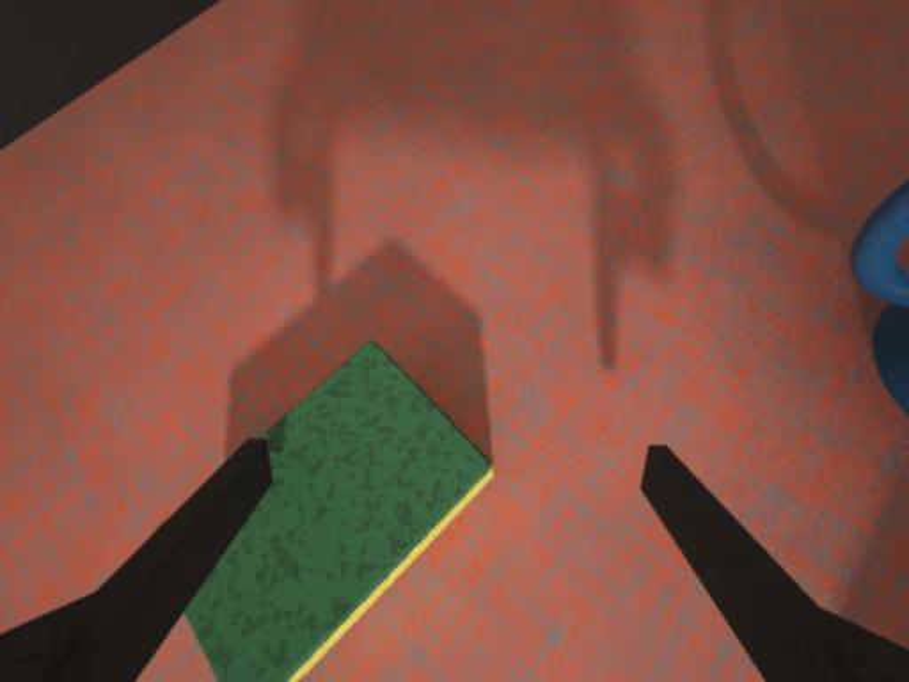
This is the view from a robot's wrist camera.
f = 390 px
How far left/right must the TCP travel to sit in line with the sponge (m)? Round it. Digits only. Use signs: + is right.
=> -0.04
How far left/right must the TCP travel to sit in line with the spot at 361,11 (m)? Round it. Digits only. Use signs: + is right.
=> -0.07
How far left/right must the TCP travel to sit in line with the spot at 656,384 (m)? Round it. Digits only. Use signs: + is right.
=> 0.08
